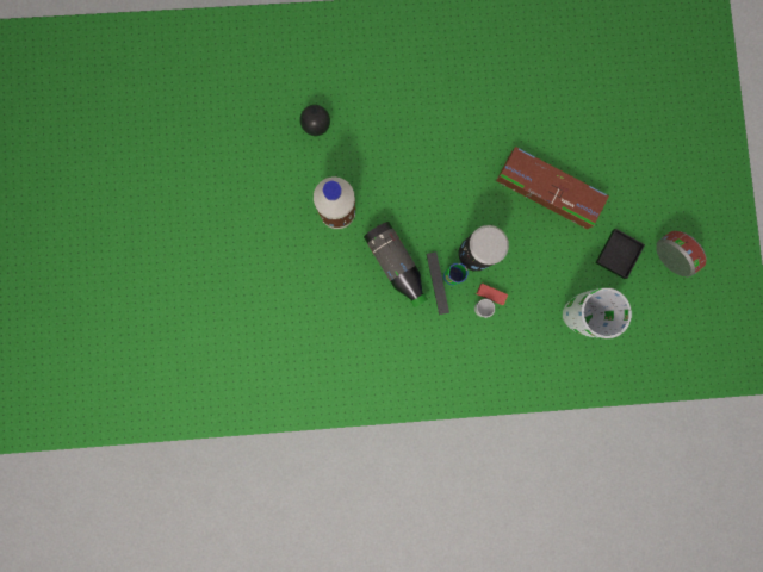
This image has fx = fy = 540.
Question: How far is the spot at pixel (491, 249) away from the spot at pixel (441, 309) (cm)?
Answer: 16.3 centimetres

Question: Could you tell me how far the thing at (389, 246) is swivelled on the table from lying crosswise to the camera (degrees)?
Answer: 59 degrees

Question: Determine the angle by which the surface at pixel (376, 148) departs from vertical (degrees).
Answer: 90 degrees

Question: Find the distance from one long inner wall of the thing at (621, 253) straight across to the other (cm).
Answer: 5.9 centimetres

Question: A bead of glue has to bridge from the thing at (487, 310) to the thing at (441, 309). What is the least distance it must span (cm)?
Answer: 4.8 centimetres

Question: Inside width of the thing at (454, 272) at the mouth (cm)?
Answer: 3.1 centimetres

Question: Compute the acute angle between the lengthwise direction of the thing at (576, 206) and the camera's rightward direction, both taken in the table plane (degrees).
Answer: 28 degrees

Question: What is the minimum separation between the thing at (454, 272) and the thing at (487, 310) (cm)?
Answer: 4.8 centimetres

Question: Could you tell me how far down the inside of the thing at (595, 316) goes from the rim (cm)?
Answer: 12.3 centimetres

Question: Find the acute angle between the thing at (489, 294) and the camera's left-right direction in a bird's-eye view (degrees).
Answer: 24 degrees

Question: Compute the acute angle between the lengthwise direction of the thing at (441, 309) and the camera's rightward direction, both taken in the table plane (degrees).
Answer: 78 degrees

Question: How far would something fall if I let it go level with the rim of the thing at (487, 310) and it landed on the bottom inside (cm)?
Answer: 2.6 centimetres

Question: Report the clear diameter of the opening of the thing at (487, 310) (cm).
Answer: 3.0 centimetres

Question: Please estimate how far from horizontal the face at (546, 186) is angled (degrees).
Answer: 0 degrees

